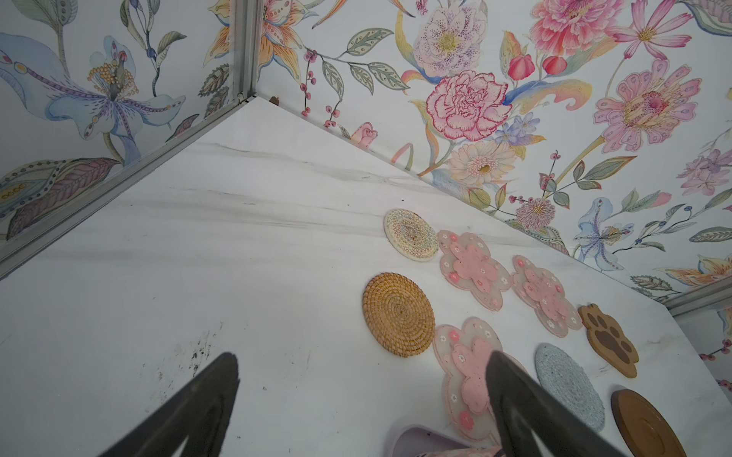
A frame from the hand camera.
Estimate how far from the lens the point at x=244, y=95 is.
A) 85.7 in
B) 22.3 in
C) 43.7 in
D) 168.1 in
B
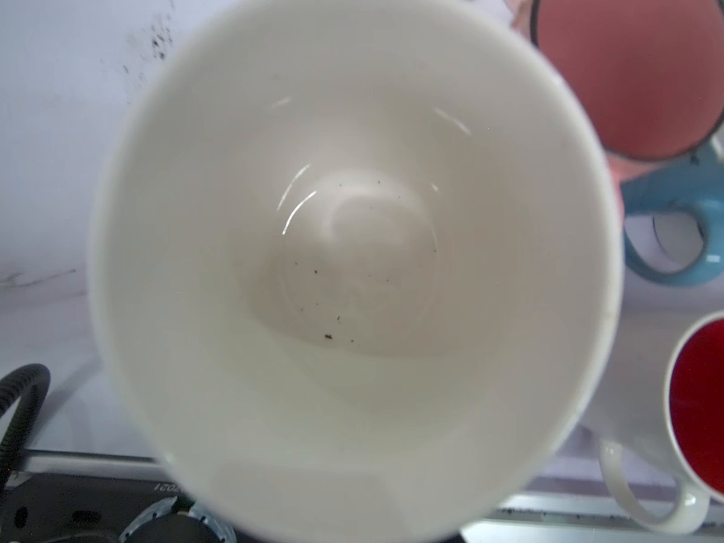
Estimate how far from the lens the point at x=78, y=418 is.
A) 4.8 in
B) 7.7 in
B
